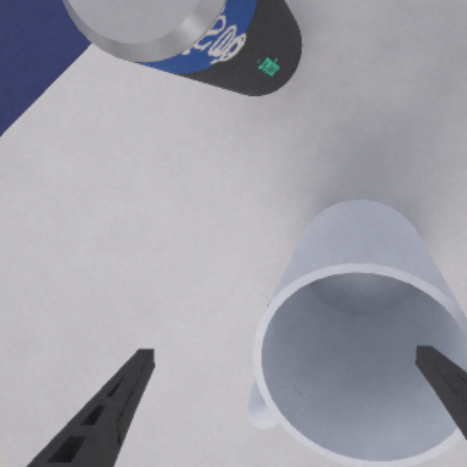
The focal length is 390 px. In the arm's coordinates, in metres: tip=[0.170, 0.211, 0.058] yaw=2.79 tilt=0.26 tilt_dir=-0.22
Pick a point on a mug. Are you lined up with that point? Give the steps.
Mug: pixel (359, 342)
Going straight down, the gripper lands at: (319, 246)
Gap right in the picture ≈ 0.026 m
Gap up in the picture ≈ -0.043 m
Picture right, in the arm's axes = (cos(yaw), sin(yaw)) = (cos(2.79), sin(2.79)) = (-0.939, 0.344)
Picture up, in the arm's axes = (-sin(yaw), cos(yaw)) = (-0.344, -0.939)
Move = gap right * picture right + gap up * picture up = 0.026 * (-0.939, 0.344) + (-0.043) * (-0.344, -0.939) = (-0.010, 0.049) m
New position = tip + move = (0.170, 0.211) + (-0.010, 0.049) = (0.160, 0.260) m
Length of the move = sqrt((-0.010)^2 + 0.049^2) = 0.050 m
Lined up (within 0.02 m)? 0.050 >= 0.02, so no
